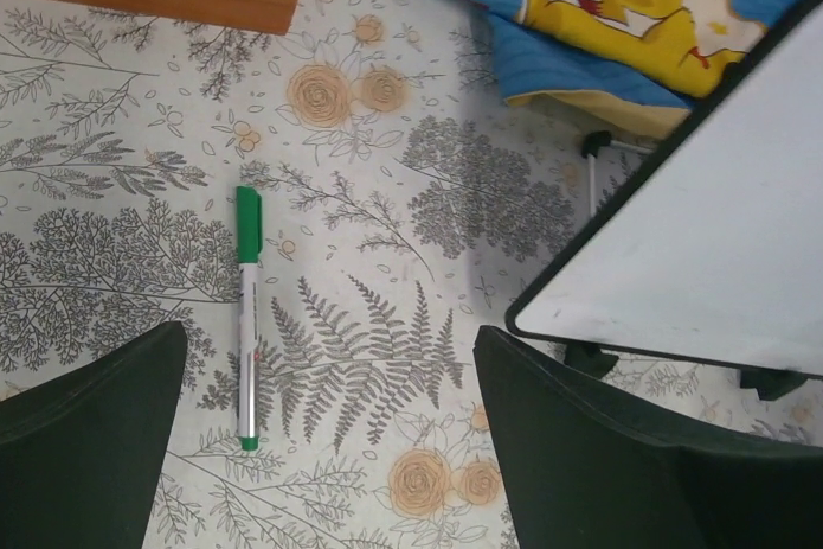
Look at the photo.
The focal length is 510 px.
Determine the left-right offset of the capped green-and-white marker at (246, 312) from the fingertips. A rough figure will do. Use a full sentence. Laterally, the capped green-and-white marker at (246, 312) lies away from the gripper tips by 2 inches left.
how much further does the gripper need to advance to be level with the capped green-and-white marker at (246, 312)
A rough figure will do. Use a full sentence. Counting only the direction the gripper points, the capped green-and-white marker at (246, 312) is ahead of the jaw tips by 3 inches.
